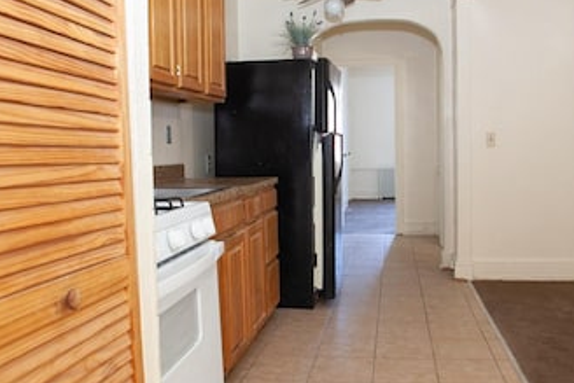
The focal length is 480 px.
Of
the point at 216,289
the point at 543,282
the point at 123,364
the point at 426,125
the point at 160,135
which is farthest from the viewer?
the point at 426,125

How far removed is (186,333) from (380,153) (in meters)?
8.22

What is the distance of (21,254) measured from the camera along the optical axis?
2.48 feet

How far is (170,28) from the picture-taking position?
2.36 meters

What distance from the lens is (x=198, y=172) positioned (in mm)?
3474

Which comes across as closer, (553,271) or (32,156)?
(32,156)

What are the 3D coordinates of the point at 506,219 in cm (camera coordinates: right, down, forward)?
(176, 22, 364)

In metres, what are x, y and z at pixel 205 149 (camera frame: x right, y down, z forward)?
(-0.56, -0.30, 3.57)

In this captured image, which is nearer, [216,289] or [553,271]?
[216,289]

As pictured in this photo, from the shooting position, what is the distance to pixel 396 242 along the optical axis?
5.42m

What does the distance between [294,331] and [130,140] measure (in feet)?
6.89

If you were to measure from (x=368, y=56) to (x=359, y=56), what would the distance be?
109mm

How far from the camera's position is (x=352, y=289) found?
364cm

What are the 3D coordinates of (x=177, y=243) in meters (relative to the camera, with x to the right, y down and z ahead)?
(-0.30, 0.15, 1.43)

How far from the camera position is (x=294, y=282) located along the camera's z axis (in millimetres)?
3231

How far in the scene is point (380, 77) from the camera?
8964mm

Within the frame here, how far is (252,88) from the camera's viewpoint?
127 inches

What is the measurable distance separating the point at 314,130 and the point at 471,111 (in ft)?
4.47

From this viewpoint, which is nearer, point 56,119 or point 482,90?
point 56,119

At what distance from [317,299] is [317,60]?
5.37 feet

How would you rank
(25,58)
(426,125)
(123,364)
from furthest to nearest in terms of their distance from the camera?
(426,125)
(123,364)
(25,58)

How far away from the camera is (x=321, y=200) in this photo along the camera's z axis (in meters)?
3.25

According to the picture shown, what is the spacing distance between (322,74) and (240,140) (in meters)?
0.70
